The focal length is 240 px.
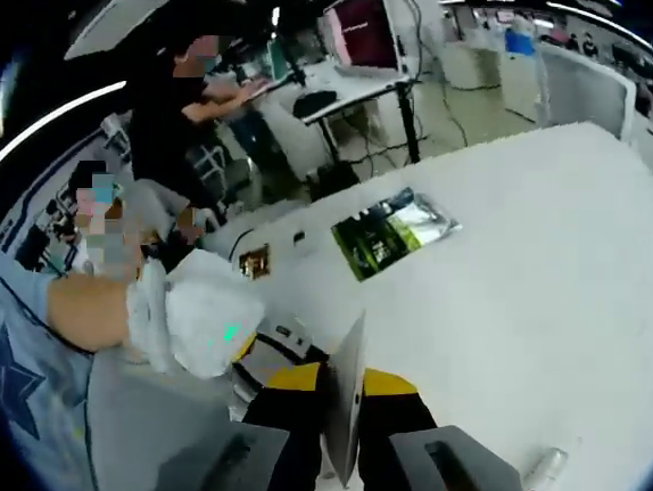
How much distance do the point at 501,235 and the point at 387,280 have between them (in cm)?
16.9

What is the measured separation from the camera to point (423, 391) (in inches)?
7.33

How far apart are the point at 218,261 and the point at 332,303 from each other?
0.168m

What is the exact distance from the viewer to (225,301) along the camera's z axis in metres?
0.117

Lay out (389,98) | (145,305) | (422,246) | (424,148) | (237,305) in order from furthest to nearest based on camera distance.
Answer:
(424,148) → (389,98) → (422,246) → (237,305) → (145,305)

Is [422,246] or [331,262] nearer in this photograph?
[422,246]

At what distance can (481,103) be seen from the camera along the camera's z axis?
6.763ft

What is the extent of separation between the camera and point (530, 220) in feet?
0.827

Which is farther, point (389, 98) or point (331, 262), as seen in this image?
point (389, 98)

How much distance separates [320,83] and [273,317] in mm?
673

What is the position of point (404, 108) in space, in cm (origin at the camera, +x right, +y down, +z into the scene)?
(23.0, -41.9, 62.1)

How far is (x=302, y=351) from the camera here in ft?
0.623

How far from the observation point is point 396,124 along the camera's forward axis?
164.3 cm

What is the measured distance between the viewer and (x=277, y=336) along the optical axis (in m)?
0.185

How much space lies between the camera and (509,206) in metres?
0.280

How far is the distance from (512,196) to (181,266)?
0.422 meters

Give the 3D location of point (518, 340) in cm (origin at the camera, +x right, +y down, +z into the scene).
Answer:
(19.8, 9.6, 17.6)
